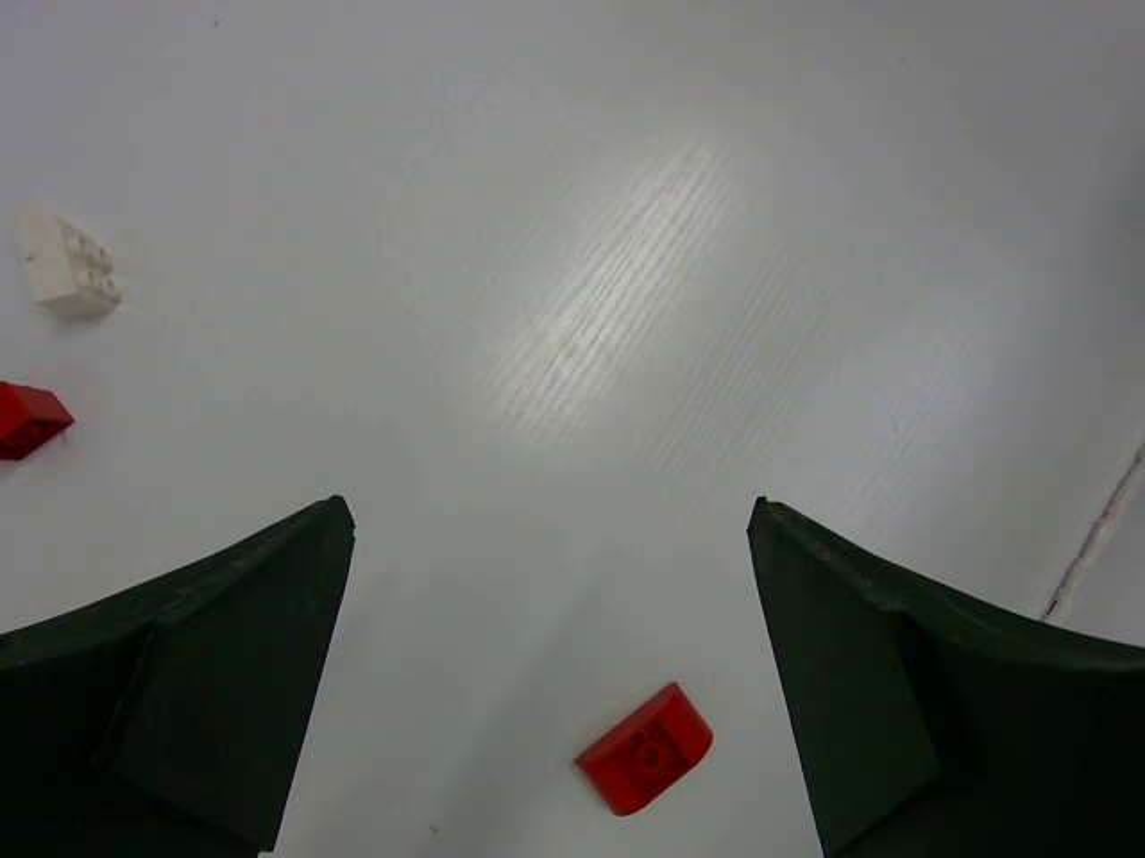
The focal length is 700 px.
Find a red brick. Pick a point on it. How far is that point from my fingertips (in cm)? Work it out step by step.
Where the fingertips would meet: pixel (547, 517), depth ≈ 14.9 cm
Red brick: pixel (644, 748), depth ≈ 32.7 cm
Ahead = object depth - fingertip depth = 32.7 - 14.9 = 17.8 cm
Right of the fingertips ≈ 3.8 cm
Down from the fingertips ≈ 13.1 cm
Straight-line distance = √(ahead² + right² + down²) = √(17.8² + 3.8² + 13.1²) = 22.4 cm
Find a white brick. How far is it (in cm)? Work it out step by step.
Position in the image: (68, 265)
Edge pixels: (59, 217), (79, 319)
Apparent size = √((79 - 59)² + (319 - 217)²) = 104 px
True size ≈ 4.6 cm
Distance from the camera = focal length × true size / apparent size = 700 × 4.6 / 104 = 31.0 cm
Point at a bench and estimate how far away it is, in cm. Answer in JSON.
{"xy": [716, 269], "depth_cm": 36.9}
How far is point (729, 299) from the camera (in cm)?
36.8
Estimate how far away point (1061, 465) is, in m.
0.38
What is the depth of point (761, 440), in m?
0.36
